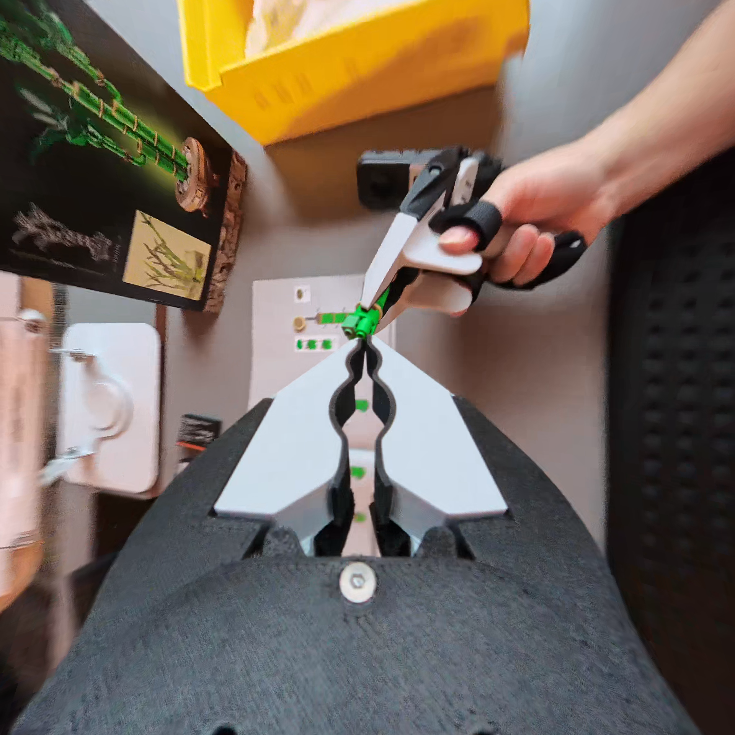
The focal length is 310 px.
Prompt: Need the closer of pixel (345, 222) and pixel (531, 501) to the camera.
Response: pixel (531, 501)

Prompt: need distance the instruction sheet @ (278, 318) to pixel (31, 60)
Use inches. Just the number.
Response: 9.6

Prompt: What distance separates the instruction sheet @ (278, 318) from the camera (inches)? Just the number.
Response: 14.5

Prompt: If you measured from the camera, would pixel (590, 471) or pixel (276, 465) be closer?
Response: pixel (276, 465)

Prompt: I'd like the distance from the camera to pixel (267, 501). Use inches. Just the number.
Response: 2.6

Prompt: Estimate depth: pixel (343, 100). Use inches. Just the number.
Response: 12.2

